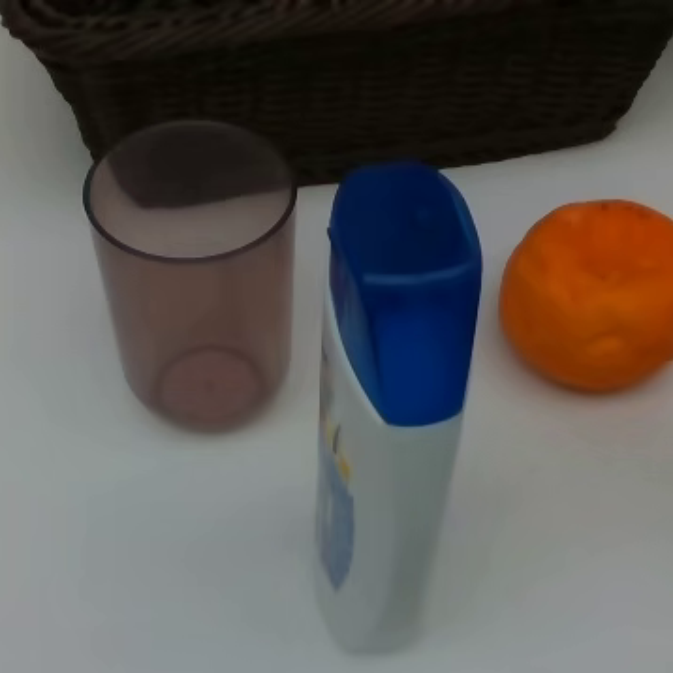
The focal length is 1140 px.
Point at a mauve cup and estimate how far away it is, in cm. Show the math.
Pixel: (188, 202)
Edges: (190, 121), (190, 427)
Span in pixels = 427 − 121 = 306 px
Actual span ≈ 11.1 cm
Distance = focal length × actual span ÷ span in pixels = 1140 × 11.1 ÷ 306 = 41.4 cm
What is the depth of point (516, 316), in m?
0.434
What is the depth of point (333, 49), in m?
0.451
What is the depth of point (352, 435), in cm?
29.4
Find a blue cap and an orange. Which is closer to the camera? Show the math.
Blue cap: pixel (406, 264), depth ≈ 25.7 cm
Orange: pixel (602, 290), depth ≈ 41.0 cm
Compare the depths: 25.7 < 41.0
Answer: blue cap
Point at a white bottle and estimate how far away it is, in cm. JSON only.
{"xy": [403, 301], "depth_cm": 25.5}
